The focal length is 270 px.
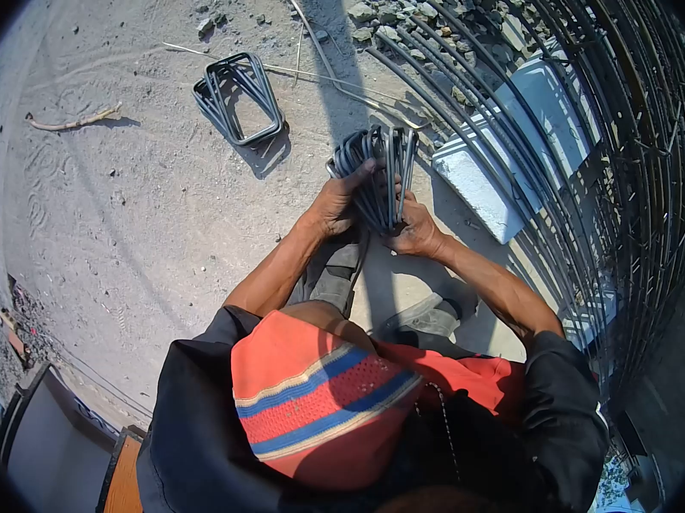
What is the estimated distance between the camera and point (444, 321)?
0.493 meters

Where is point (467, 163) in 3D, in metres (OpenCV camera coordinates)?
(0.181, -0.135, 0.336)

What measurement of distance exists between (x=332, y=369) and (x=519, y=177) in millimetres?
410

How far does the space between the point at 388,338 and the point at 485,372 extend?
0.283m

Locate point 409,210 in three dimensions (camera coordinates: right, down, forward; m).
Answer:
(0.096, -0.067, 0.370)

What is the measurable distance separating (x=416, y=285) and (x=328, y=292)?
0.683ft

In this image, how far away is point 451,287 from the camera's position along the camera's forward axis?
1.697 ft

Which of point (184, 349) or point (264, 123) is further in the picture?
point (264, 123)

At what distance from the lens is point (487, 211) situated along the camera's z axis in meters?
0.381

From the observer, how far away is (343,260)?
0.427 m

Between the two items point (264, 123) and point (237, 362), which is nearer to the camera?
point (237, 362)

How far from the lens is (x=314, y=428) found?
0.098 metres

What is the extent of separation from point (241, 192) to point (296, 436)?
41.1 centimetres

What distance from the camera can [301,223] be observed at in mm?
344

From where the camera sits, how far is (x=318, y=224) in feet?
1.139

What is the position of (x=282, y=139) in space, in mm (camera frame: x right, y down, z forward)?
(-96, -186, 385)

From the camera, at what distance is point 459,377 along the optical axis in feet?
1.034

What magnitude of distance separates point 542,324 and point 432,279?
273 mm

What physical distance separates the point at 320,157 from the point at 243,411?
0.376 m

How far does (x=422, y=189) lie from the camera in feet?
1.433
